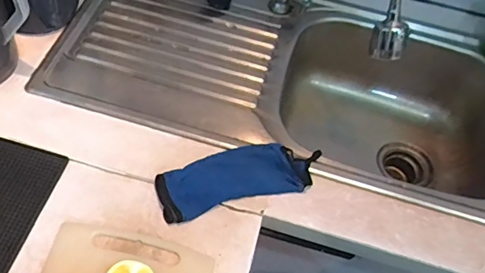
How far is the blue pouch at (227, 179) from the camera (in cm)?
66.4
